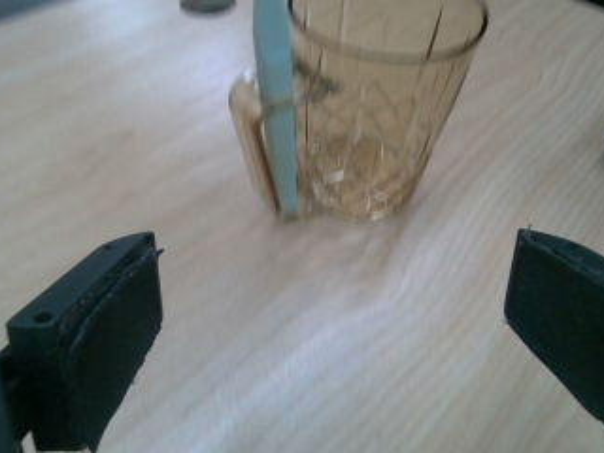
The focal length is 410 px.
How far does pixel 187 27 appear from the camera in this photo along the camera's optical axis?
33.1 centimetres

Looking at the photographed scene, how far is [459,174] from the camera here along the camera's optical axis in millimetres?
244

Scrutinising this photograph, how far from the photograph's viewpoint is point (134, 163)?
243 mm

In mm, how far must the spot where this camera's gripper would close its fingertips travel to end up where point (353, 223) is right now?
110

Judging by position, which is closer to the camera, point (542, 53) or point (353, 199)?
point (353, 199)

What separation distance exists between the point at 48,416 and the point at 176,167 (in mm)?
194

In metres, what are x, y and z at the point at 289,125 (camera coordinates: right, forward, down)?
(-0.005, 0.157, -0.039)

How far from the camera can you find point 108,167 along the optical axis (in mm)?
240

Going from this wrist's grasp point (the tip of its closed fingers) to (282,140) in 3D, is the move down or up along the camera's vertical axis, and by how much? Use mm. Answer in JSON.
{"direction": "up", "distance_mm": 41}

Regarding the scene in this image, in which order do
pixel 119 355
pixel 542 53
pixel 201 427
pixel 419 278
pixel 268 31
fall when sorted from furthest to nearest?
1. pixel 542 53
2. pixel 419 278
3. pixel 201 427
4. pixel 268 31
5. pixel 119 355

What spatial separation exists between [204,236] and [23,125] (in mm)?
153

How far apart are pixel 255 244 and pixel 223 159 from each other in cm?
6.5

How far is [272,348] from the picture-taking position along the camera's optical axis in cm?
18.1

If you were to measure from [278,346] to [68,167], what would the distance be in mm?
166

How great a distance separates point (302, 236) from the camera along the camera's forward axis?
21.5cm

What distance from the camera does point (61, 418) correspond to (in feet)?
0.204

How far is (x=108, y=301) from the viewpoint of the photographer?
72mm

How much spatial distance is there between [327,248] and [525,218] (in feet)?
0.366

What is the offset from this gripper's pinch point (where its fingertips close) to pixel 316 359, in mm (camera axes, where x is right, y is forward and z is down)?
(0, 64, 50)

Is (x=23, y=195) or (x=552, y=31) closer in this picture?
(x=23, y=195)

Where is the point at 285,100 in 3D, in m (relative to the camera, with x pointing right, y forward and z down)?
(-0.006, 0.148, -0.046)

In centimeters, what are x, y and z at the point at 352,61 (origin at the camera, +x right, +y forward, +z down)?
(1.8, 14.6, -5.9)

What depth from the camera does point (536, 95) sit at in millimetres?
290

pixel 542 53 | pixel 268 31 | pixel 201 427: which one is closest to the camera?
pixel 268 31

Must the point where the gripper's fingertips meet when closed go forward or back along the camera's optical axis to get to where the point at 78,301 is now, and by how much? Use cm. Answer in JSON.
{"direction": "back", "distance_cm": 4.8}

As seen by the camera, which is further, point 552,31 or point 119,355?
point 552,31

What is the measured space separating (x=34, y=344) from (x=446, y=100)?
161mm
